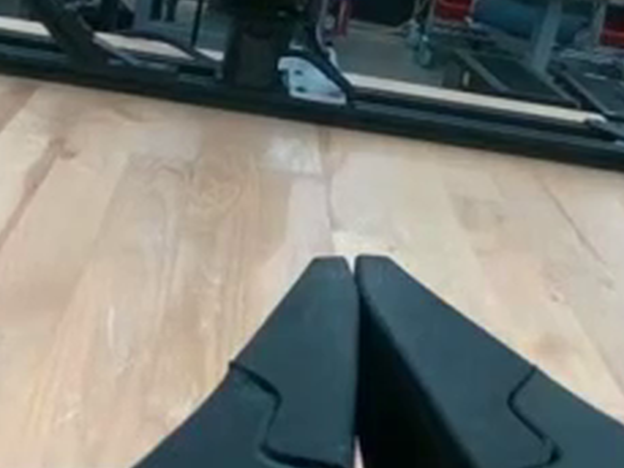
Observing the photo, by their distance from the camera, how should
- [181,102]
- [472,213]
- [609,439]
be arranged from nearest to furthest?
[609,439], [472,213], [181,102]

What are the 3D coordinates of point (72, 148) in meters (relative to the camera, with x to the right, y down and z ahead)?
(-0.166, -0.060, 0.599)

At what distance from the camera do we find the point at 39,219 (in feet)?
1.643

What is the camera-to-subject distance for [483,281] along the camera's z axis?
537mm

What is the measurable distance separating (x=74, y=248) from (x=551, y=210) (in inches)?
14.05

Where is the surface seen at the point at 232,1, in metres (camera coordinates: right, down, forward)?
(-0.065, -0.192, 0.710)

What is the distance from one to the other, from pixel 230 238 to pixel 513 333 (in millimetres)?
169

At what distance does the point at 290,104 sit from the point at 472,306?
11.24 inches

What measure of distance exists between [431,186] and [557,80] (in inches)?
103.61

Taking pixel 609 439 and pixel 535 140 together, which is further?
pixel 535 140

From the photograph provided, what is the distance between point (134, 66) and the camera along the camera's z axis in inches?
28.12

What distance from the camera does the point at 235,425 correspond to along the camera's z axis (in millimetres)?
67

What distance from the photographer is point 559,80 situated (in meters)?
3.124

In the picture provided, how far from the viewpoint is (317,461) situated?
0.204ft

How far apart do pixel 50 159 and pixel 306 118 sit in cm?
23.9

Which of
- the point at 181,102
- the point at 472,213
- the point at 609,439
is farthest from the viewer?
the point at 181,102

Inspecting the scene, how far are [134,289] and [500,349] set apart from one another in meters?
0.388

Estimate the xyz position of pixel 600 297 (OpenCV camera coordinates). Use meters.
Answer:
(0.174, 0.037, 0.549)

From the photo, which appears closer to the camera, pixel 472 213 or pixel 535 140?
pixel 472 213

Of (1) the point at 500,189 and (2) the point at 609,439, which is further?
(1) the point at 500,189

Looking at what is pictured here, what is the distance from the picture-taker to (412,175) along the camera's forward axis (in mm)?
671

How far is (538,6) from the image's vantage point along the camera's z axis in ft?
11.106

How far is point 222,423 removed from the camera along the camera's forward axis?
0.067 metres
